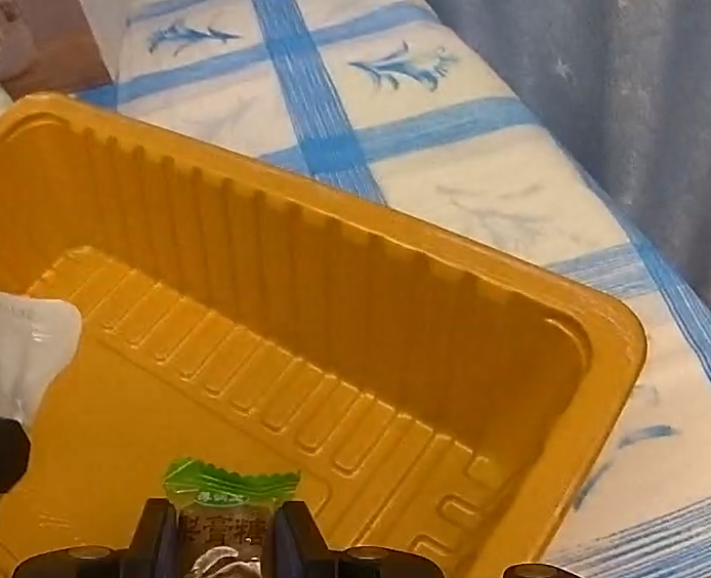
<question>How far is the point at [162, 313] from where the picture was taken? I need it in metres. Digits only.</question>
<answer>0.301</answer>
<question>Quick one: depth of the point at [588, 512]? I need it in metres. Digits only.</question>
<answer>0.230</answer>
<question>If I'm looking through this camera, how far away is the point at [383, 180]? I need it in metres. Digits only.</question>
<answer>0.341</answer>
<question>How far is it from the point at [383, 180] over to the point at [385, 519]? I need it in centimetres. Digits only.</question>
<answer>16.0</answer>
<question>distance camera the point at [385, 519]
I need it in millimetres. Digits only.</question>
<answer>235</answer>
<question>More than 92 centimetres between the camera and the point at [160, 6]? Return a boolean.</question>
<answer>false</answer>
